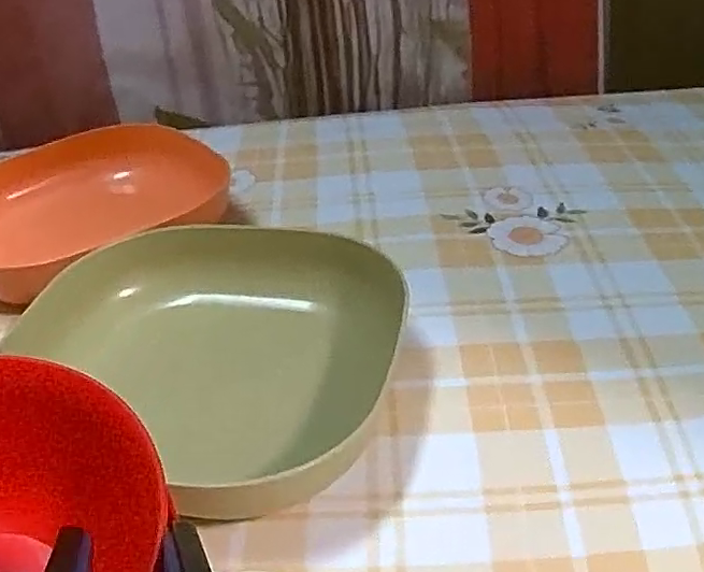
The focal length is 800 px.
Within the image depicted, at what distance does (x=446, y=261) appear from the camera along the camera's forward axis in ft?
1.24

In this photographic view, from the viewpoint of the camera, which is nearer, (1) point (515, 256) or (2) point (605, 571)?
(2) point (605, 571)

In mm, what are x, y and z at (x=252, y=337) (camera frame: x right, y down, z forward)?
(-41, 21, 328)

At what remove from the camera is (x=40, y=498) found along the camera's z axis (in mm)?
189

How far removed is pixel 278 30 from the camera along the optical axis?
600 millimetres

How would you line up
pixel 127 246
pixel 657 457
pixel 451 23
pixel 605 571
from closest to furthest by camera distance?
1. pixel 605 571
2. pixel 657 457
3. pixel 127 246
4. pixel 451 23

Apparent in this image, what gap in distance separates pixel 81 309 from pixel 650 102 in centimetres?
43.0

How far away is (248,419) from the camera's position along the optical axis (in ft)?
0.96

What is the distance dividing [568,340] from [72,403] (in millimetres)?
210

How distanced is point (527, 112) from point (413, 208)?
0.554ft

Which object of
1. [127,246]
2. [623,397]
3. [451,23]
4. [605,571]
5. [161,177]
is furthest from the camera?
[451,23]

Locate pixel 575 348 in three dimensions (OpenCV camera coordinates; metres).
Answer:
(0.092, 0.023, 0.318)

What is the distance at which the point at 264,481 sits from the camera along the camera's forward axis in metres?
0.24

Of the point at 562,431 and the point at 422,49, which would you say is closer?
the point at 562,431

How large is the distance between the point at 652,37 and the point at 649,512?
468 millimetres

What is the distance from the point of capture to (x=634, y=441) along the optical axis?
0.898 ft

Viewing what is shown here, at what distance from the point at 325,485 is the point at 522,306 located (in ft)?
0.44

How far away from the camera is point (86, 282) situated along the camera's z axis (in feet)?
1.10

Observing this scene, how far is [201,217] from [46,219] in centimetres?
11.1

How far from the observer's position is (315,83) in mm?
624

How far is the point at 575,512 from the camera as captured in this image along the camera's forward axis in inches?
9.81

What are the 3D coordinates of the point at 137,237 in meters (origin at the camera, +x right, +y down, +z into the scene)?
(-0.094, -0.022, 0.345)
